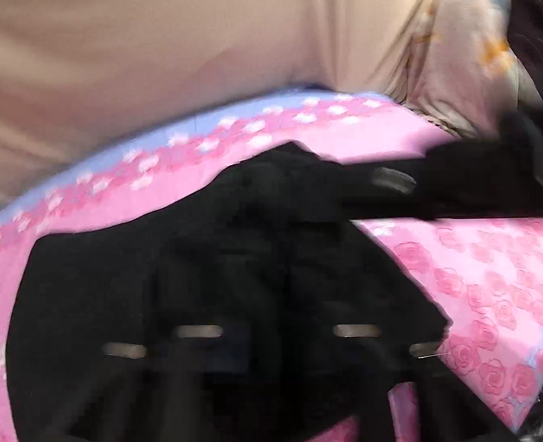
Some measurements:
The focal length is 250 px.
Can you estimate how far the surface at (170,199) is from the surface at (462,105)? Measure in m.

around 0.665 metres

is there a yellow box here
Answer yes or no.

no

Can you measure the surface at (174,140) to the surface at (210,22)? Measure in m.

around 0.221 metres

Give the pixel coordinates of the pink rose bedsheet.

(479,274)

